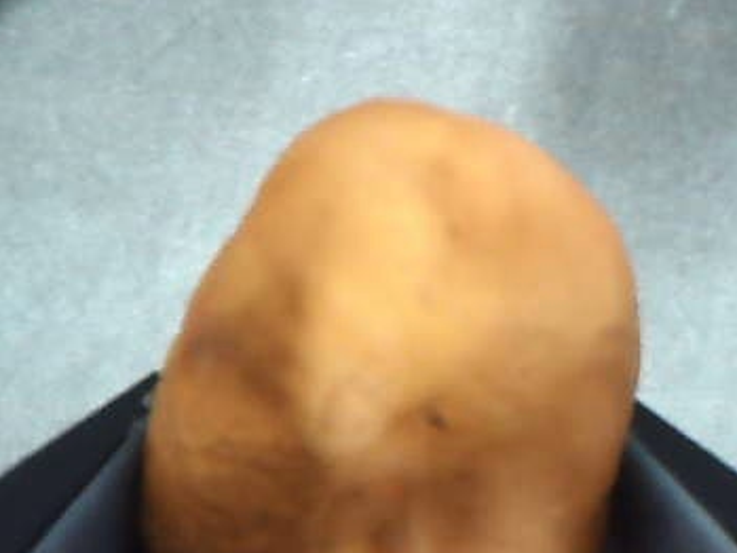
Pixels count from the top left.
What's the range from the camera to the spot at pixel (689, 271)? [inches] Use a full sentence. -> From the viewpoint of this photo, the spot at pixel (689, 271) is 9.8 inches away.
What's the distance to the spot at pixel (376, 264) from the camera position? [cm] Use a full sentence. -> The camera sees the spot at pixel (376, 264) at a depth of 9.2 centimetres.
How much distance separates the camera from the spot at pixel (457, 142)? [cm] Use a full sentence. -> In camera coordinates, the spot at pixel (457, 142) has a depth of 10.0 centimetres.
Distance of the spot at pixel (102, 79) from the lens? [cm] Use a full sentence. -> The camera sees the spot at pixel (102, 79) at a depth of 27.4 centimetres.
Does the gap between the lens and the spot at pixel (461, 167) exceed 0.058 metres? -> Yes.
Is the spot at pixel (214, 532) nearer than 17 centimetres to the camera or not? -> Yes.
